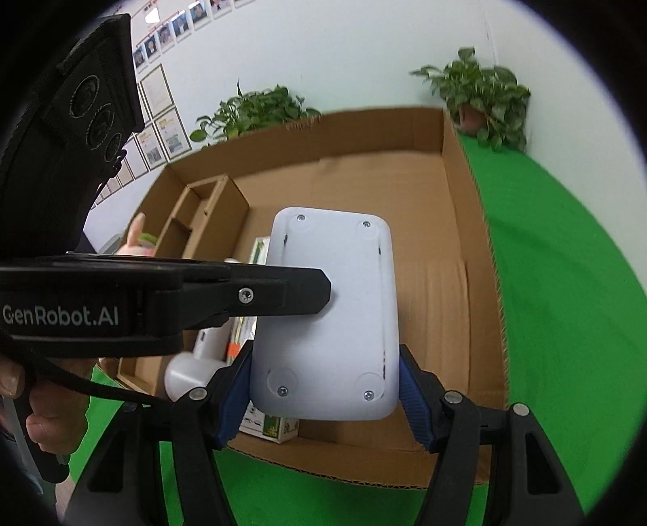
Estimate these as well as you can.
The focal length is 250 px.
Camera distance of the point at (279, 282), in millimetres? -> Roughly 91mm.
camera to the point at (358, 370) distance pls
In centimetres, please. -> About 9.8cm from the camera.
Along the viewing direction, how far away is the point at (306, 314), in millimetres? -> Depth: 103mm.
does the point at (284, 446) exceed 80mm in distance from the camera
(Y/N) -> Y
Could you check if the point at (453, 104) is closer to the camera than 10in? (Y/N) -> N
